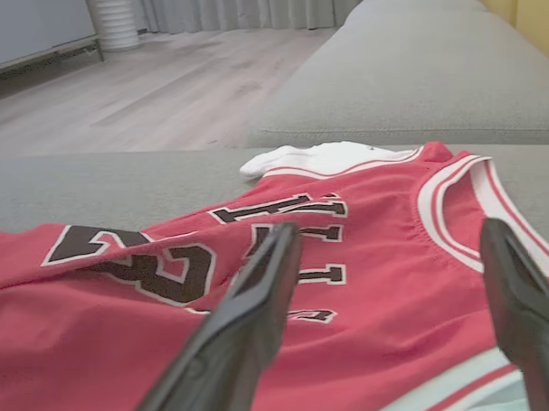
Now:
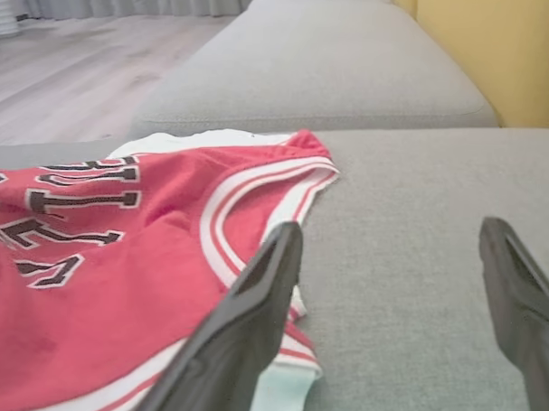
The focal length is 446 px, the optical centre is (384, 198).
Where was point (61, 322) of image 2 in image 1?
hidden
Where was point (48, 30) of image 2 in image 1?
[164, 43]
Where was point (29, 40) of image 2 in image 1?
[148, 52]
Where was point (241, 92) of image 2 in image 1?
[350, 104]
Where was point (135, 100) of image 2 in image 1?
[239, 108]
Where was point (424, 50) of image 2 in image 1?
[531, 60]
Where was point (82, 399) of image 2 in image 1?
out of view
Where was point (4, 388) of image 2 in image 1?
hidden
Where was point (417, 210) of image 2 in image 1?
out of view
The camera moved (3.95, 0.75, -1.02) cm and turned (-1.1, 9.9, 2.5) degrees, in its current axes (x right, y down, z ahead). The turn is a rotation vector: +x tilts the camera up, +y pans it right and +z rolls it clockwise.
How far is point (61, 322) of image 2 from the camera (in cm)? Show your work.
Match in image 1: hidden, so can't triangulate
Estimated depth ~ 22.1 cm
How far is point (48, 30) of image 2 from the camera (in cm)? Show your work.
Match in image 1: (164, 43)
Lens distortion: too large to triangulate
Estimated depth ~ 288.8 cm
